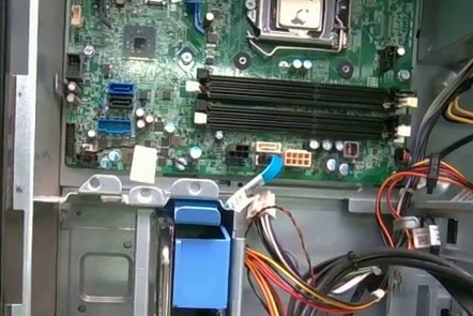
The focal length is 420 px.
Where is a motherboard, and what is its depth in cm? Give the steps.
Position in the image: (218, 65)
Edge pixels: (66, 65), (411, 72)
Size in the image = √((411 − 66)² + (72 − 65)²) = 345 px
Real size ≈ 24.6 cm
Distance = focal length × real size ÷ size in the image = 420 × 24.6 ÷ 345 = 29.9 cm
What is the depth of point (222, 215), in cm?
16.5
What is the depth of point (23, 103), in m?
0.141
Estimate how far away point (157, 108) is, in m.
0.294
